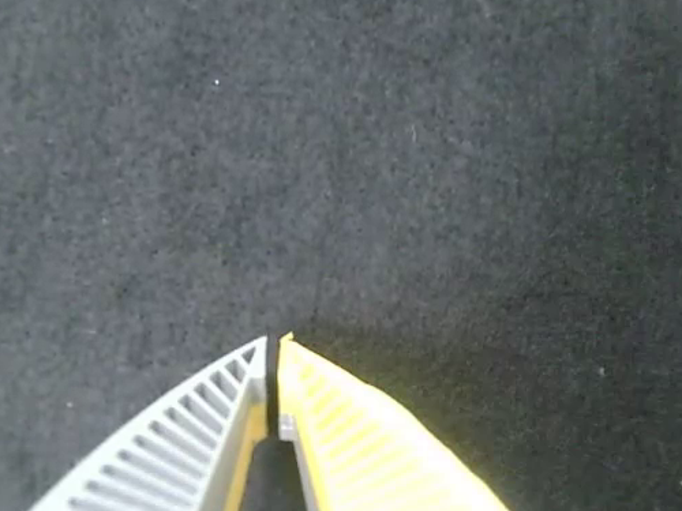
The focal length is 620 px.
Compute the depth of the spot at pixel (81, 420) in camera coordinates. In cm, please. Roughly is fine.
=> ~13 cm
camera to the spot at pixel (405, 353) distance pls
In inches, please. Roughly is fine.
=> ~5 in
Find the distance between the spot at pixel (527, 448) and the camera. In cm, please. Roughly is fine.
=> ~14 cm
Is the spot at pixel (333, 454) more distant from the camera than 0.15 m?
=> no
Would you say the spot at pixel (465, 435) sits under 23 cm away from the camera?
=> yes
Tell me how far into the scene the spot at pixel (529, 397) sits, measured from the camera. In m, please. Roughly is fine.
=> ~0.14 m
